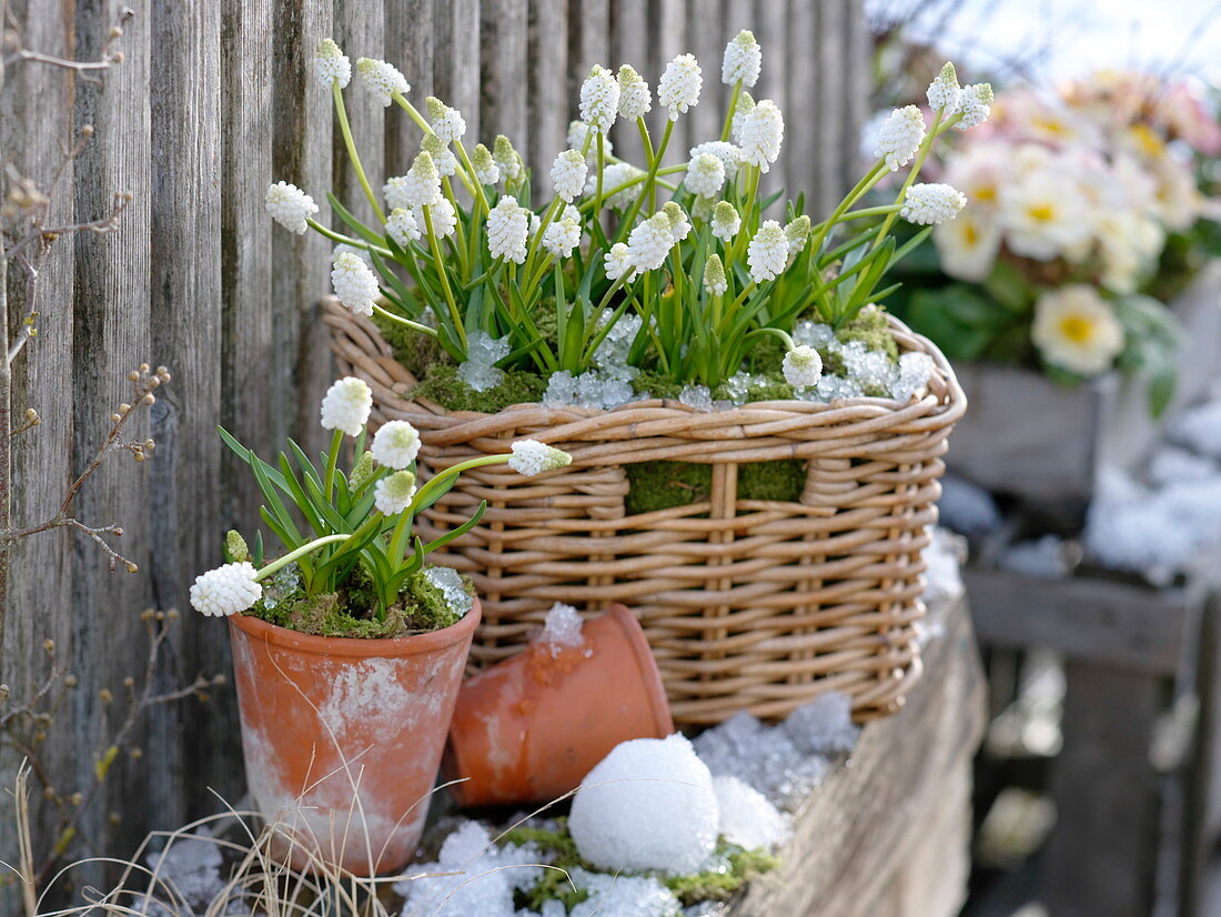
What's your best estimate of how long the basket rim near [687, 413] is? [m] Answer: 0.300 meters
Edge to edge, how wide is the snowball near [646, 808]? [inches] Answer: 2.6 inches
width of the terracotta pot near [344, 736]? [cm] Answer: 9.5 centimeters
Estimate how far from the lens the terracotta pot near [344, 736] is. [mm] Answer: 753 millimeters
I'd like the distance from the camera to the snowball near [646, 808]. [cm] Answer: 78.8 centimeters
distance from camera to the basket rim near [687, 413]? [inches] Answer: 32.2 inches
